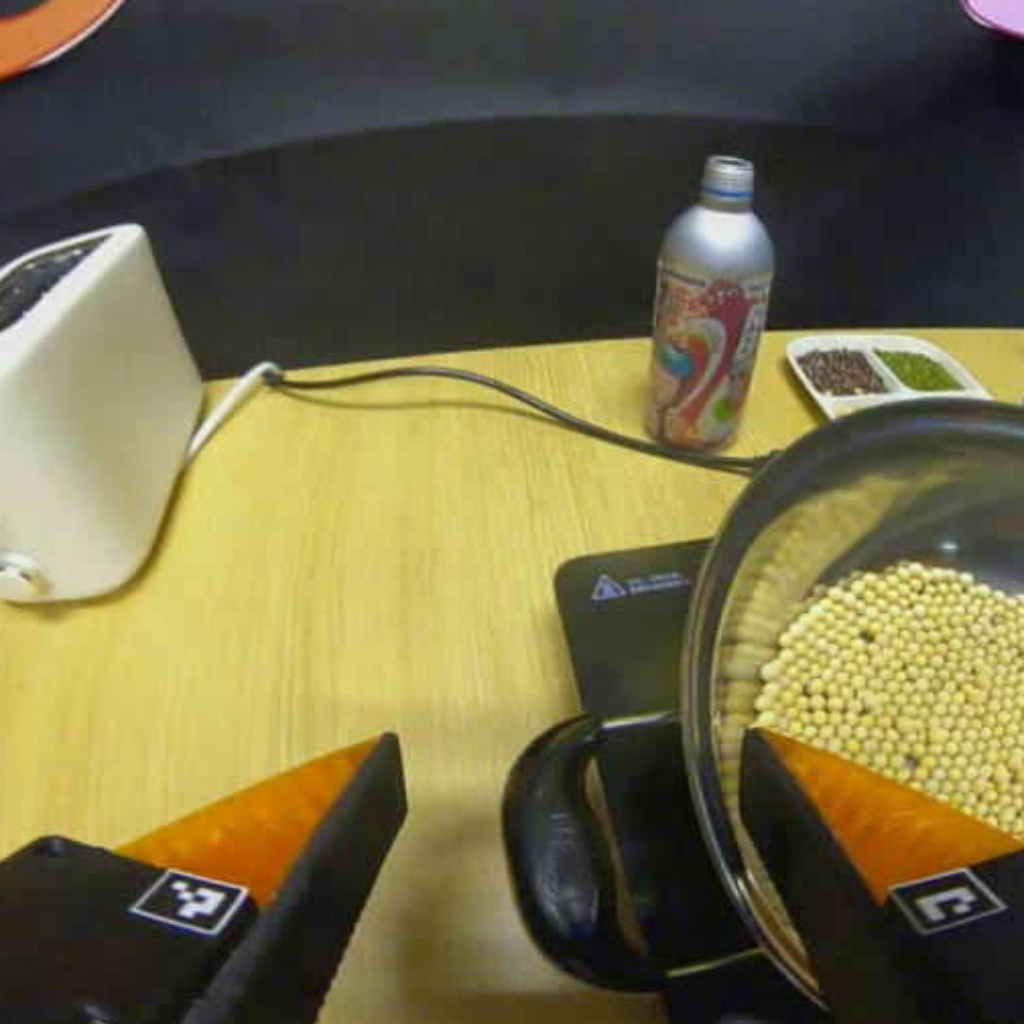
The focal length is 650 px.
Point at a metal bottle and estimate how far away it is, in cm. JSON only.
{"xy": [714, 271], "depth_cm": 29.1}
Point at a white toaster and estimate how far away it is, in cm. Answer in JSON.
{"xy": [27, 419], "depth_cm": 19.9}
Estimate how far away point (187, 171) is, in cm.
38.2
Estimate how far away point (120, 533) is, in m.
0.268
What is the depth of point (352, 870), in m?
0.097
